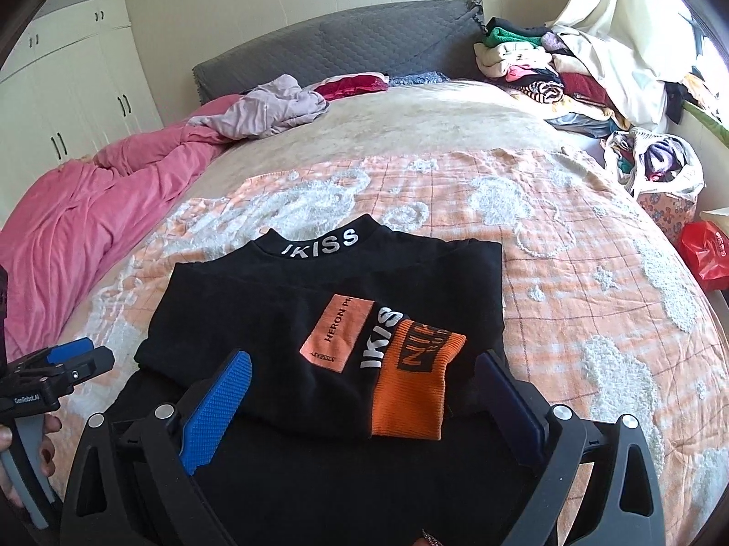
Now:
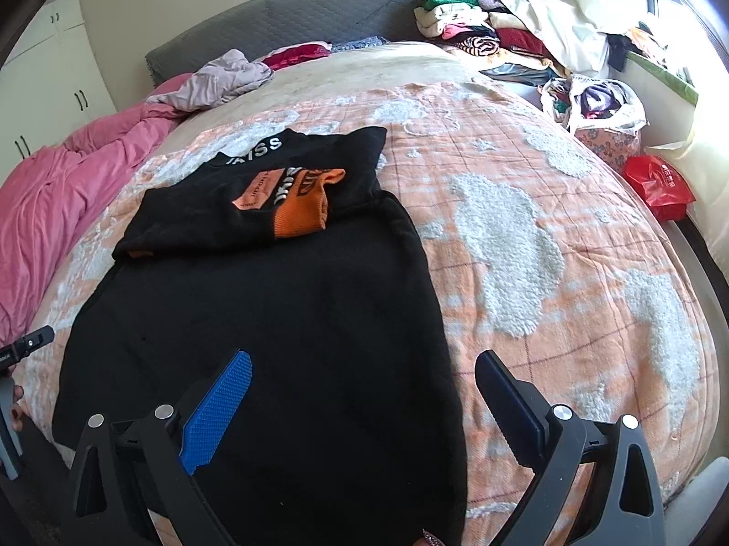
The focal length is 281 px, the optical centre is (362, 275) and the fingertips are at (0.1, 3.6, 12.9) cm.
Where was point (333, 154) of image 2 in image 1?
[436, 282]
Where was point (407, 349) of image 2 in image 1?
out of view
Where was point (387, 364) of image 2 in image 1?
out of view
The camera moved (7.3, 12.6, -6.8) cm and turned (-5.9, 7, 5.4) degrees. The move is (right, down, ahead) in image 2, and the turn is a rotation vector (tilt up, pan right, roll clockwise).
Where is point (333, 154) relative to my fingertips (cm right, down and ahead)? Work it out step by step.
In image 1: (436, 282)
Lens distortion: too large to triangulate
Depth ≈ 31.6 cm
Right of the camera ≈ -3.6 cm
Down from the camera ≈ -14.5 cm
Offset = (right, down, depth) - fingertips = (-3.6, -14.5, 31.6) - (0.1, 3.6, 12.9) = (-3.7, -18.1, 18.7) cm
Is that point where the fingertips would close? no
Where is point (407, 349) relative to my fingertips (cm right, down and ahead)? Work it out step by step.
In image 1: out of view, so can't triangulate
Depth ≈ 15.4 cm
Right of the camera = (x - centre x) · depth / focal length = (407 - 362) · 15.4 / 281 = 2.5 cm
Down from the camera = (y - centre y) · depth / focal length = (349 - 275) · 15.4 / 281 = 4.1 cm
Offset = (right, down, depth) - fingertips = (2.5, 4.1, 15.4) - (0.1, 3.6, 12.9) = (2.4, 0.5, 2.5) cm
Is that point where the fingertips would close? no
